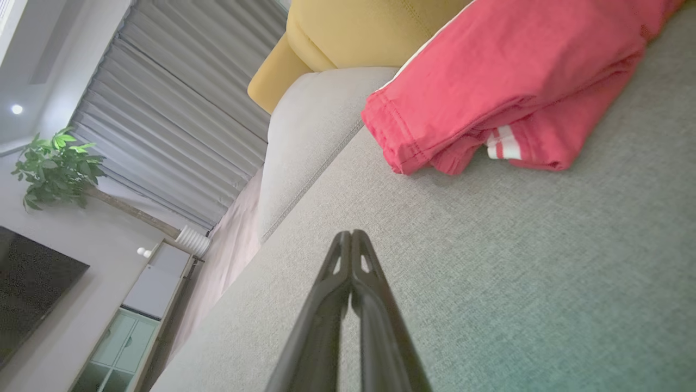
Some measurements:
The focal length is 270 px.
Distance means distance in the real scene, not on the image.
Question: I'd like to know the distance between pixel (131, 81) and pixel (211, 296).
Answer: 9.2 ft

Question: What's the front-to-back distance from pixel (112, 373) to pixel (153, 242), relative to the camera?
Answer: 4.5 ft

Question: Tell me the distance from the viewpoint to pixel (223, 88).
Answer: 10.7 ft

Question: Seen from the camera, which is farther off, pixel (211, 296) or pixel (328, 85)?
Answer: pixel (211, 296)

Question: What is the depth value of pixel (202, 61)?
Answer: 10.1 ft

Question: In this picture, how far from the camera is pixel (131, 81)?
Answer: 9.8 ft

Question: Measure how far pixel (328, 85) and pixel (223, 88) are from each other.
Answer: 9.8 ft

